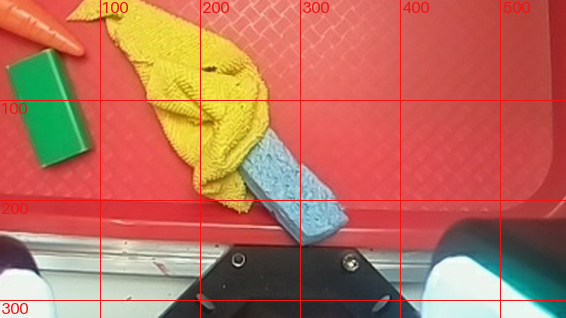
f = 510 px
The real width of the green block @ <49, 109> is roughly 31 mm.
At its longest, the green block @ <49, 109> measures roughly 58 mm.
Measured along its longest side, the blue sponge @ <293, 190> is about 57 mm.
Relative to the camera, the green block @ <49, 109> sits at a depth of 269 mm.
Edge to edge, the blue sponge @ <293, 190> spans 28 mm.
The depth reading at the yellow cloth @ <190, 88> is 253 mm.
